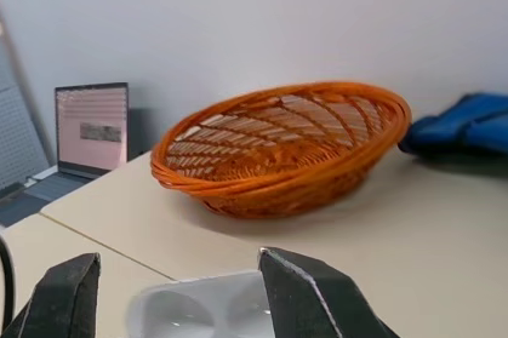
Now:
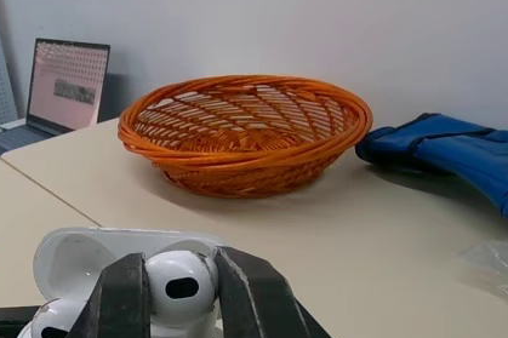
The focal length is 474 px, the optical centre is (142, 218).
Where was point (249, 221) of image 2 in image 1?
[301, 239]
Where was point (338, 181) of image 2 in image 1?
[386, 181]
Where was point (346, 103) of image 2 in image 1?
[378, 100]
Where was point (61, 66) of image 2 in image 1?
[83, 110]
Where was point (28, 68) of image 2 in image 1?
[52, 117]
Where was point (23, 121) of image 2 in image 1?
[55, 169]
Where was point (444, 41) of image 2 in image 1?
[472, 18]
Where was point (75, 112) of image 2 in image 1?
[104, 151]
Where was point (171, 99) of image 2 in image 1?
[198, 127]
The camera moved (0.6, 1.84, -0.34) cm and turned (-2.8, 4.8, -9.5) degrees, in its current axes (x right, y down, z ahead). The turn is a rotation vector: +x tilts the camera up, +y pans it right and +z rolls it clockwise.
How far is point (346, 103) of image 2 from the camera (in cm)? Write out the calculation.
Match in image 1: (378, 100)
Lens distortion: small
Without the rotation = (378, 100) rotated by (2.8, -4.8, 9.5) degrees = (350, 117)
Parallax in y = 117 − 103 = 14 px
Pixels from centre = 117 − 218 = -101 px
Depth = (focal length × move down − pixels from centre × move ahead) ÷ parallax = (474 × 1.84 − (-101) × (-0.34)) ÷ 14 = (872.16 − 34.34) ÷ 14 = 837.82 ÷ 14 = 59.8 cm
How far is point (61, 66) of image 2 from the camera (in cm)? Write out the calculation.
Match in image 1: (83, 110)
Lens distortion: small
Without the rotation = (83, 110) rotated by (2.8, -4.8, 9.5) degrees = (62, 72)
Parallax in y = 72 − 66 = 6 px, too small to triangulate
Depth ≈ 123.4 cm
